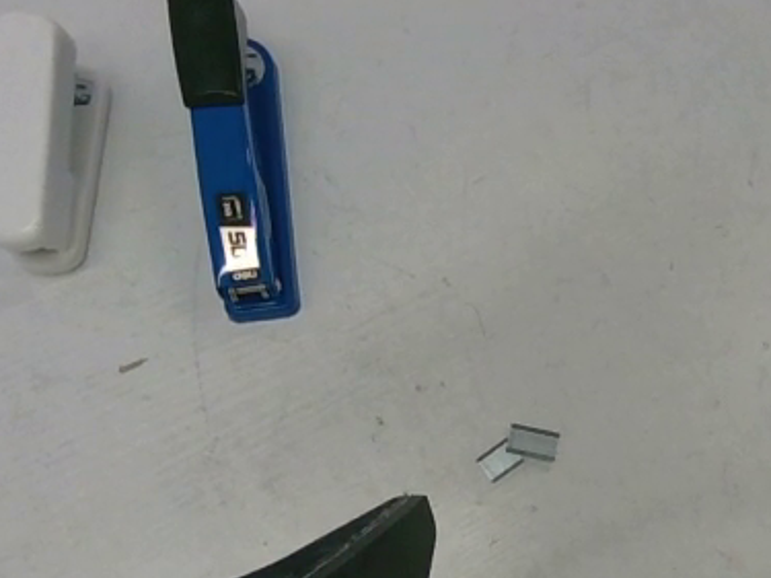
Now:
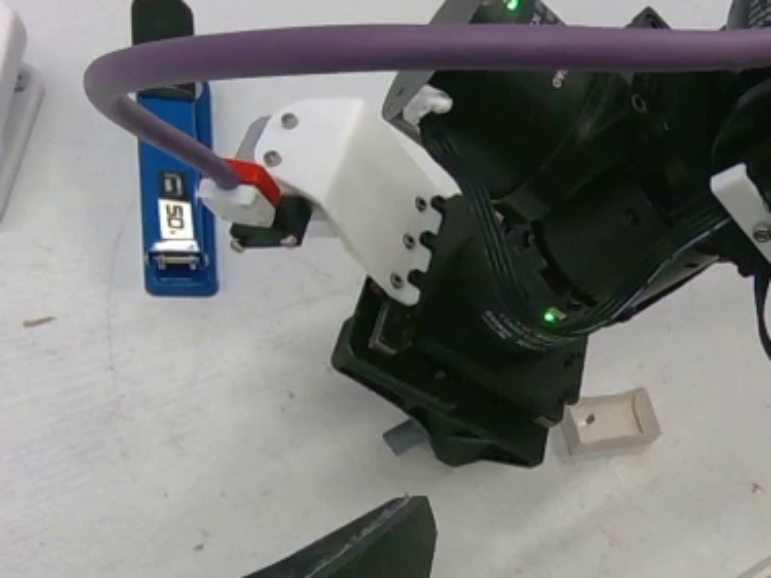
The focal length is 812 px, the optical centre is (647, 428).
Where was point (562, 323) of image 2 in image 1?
moved
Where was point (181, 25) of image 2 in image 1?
[223, 14]
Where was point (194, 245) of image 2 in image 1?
[259, 272]
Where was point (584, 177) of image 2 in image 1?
moved
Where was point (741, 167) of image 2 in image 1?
moved
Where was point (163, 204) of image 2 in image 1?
[225, 232]
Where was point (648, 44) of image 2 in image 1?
moved
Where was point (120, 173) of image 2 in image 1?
[193, 183]
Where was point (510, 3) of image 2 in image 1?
moved
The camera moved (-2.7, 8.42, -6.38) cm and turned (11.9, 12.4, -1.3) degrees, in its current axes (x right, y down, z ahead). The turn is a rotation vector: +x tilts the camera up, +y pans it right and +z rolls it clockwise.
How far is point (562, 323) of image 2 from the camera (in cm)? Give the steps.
Match in image 1: it moved, so can't triangulate
Depth ≈ 29.6 cm
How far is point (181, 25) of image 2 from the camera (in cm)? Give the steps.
Match in image 1: (223, 14)
Lens distortion: small
Corrected for the turn = (223, 14) rotated by (-11.9, -12.4, 1.3) degrees = (28, 155)
Disparity in x = 28 - 181 = -153 px
Pixels from centre = 28 - 647 = -619 px
Depth = (focal length × move right - pixels from centre × move ahead) / disparity = (812 × (-2.7) - (-619) × (-6.38)) / (-153) = (-2192.4 - 3949.22) / (-153) = -6141.62 / (-153) = 40.1 cm
